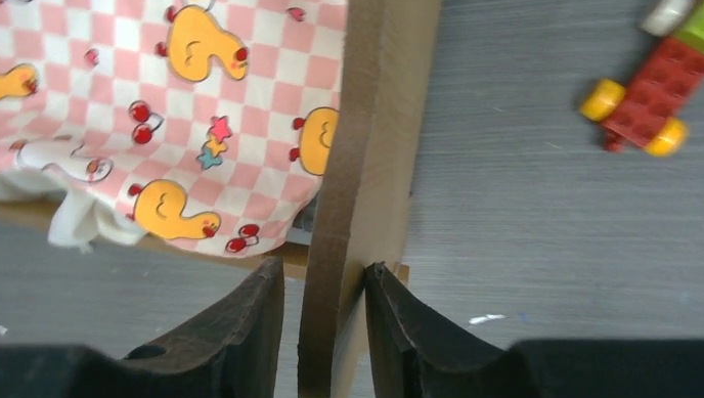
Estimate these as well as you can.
Check if point (538,145) is closer to camera than point (101,70).
1. Yes
2. No
2
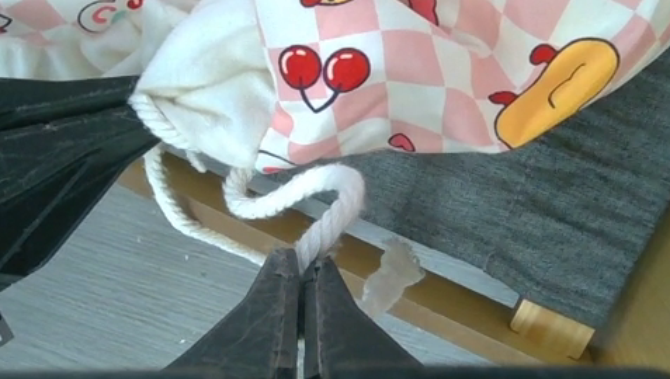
Check if point (423,184) is closer to camera than point (322,143).
1. No
2. Yes
1
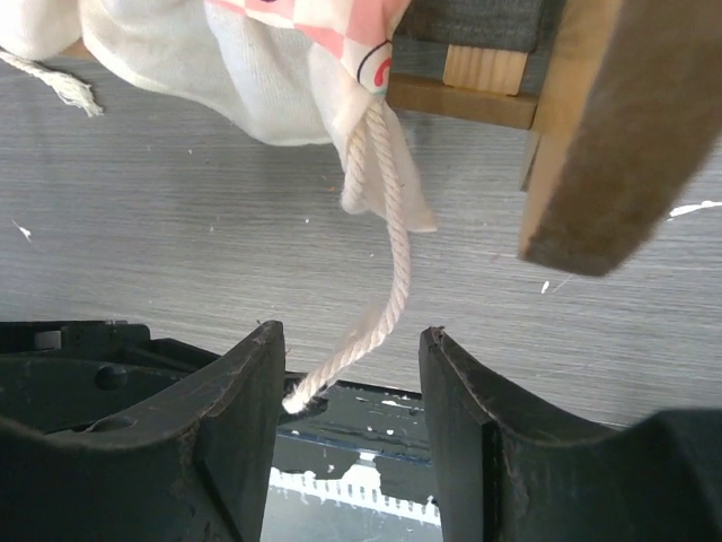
Check if point (240,299) is closer to camera than point (662,302).
1. Yes
2. No
2
